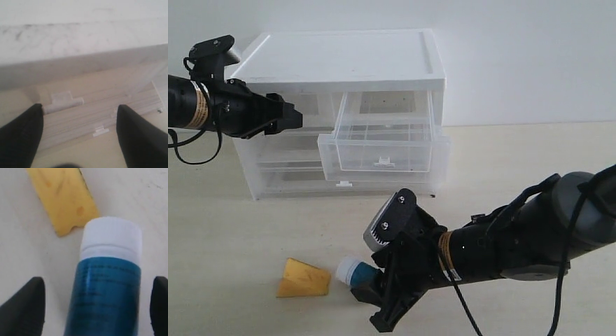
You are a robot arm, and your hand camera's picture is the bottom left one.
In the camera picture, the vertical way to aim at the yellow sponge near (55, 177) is up.
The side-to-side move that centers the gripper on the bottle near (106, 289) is 3 millimetres right.
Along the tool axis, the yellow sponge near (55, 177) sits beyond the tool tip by 70 millimetres.
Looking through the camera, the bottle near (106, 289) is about 109 millimetres away.
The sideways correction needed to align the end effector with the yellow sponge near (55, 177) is 29 millimetres left.
